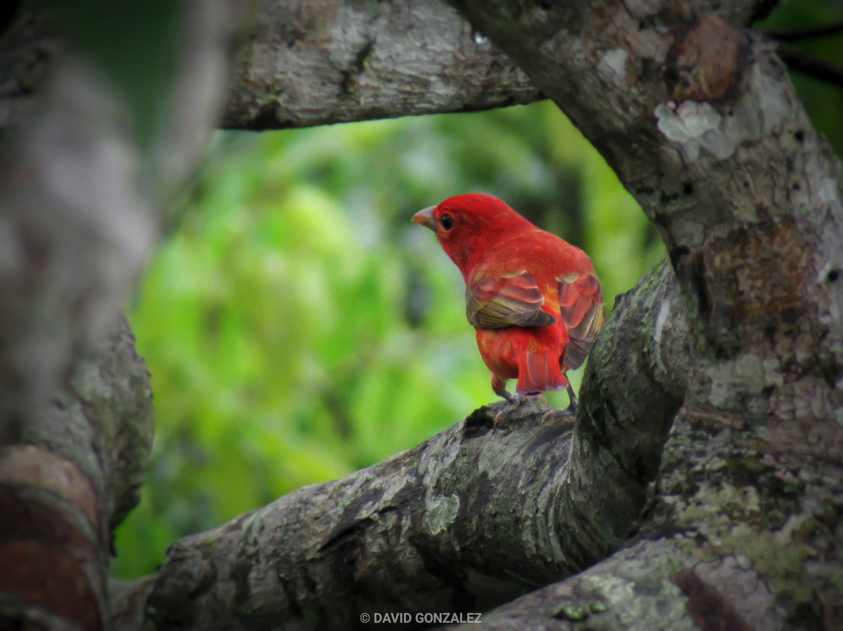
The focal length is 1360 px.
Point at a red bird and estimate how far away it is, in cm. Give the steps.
Position in the image: (519, 293)
Edges: (464, 194), (574, 407)
Size in pixels = √((574 − 464)² + (407 − 194)²) = 240 px
Actual size ≈ 13.0 cm
Depth = focal length × actual size / size in pixels = 1360 × 13.0 / 240 = 73.7 cm
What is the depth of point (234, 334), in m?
0.861
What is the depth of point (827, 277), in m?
0.438
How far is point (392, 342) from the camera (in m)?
0.914
